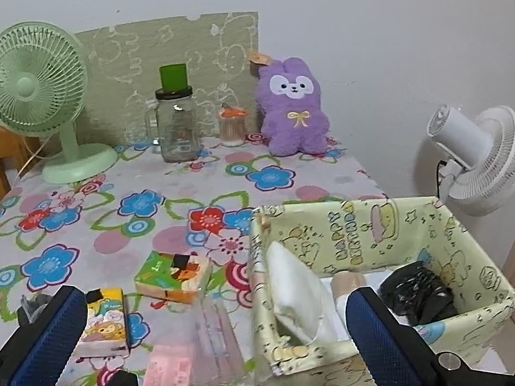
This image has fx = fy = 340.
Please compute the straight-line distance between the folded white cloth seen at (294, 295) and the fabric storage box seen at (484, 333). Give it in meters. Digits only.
0.155
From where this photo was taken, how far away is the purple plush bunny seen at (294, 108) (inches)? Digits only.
24.8
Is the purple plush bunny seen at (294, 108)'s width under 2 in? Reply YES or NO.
NO
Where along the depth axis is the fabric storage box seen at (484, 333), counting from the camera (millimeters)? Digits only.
170
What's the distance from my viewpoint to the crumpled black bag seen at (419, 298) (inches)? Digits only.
9.9
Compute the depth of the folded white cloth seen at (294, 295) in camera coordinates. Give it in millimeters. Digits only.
226
